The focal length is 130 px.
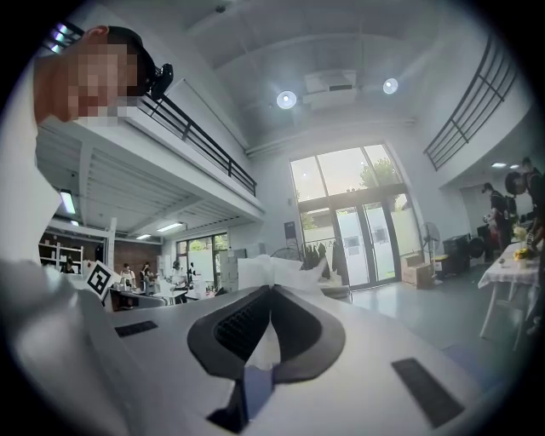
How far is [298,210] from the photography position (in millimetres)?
3516

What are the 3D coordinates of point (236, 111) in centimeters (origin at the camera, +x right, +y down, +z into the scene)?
(-110.1, -336.6, 315.2)

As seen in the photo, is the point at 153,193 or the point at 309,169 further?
the point at 309,169

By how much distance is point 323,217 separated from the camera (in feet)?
11.424

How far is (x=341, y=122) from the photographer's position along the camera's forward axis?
10.328ft

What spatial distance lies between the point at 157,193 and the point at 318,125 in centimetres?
466.8

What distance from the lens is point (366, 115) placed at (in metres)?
2.819

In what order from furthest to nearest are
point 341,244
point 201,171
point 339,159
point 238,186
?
1. point 339,159
2. point 341,244
3. point 238,186
4. point 201,171

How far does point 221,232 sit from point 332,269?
12.217 feet

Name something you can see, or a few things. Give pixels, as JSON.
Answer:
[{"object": "tissue", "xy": [272, 274]}]

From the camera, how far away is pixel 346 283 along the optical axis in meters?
2.871

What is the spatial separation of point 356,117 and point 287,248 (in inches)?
178.69

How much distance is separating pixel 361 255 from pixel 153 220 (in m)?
5.604

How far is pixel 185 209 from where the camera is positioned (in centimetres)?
234.6

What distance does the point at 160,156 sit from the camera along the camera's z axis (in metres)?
1.110

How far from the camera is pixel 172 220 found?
133.60 inches

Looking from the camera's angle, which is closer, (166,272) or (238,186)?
(238,186)

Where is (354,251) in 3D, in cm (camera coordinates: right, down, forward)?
(218.8, 81.7, 302.8)
